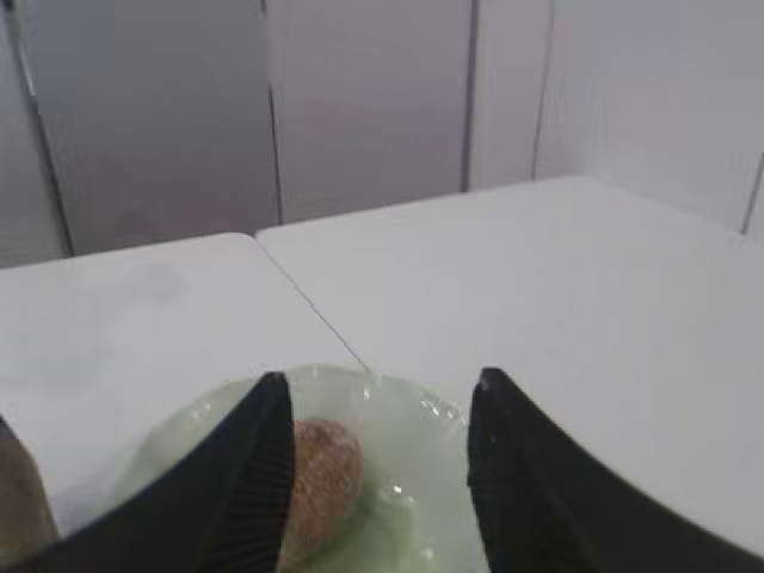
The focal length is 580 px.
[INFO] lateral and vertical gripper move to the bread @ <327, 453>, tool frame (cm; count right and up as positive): (-2.7, -16.3)
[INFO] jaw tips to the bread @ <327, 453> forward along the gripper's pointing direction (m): 0.161
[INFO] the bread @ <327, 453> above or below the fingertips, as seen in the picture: below
